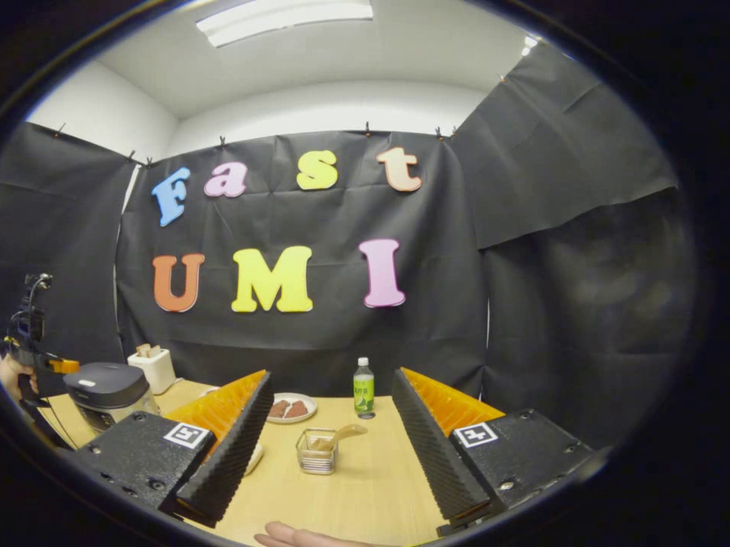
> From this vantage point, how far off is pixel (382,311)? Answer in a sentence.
Relative to the camera, pixel (382,311) sits at a depth of 979 millimetres.
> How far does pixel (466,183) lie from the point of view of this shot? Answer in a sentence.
The distance between the camera and pixel (466,183) comes out to 1065 millimetres.
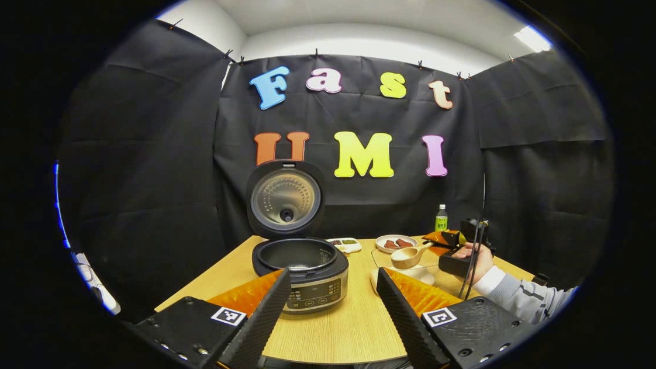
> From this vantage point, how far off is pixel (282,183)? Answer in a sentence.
Relative to the camera, pixel (282,183) sits at a depth of 490 millimetres.
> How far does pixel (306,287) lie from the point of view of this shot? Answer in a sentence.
The distance between the camera and pixel (306,287) comes out to 308 millimetres.
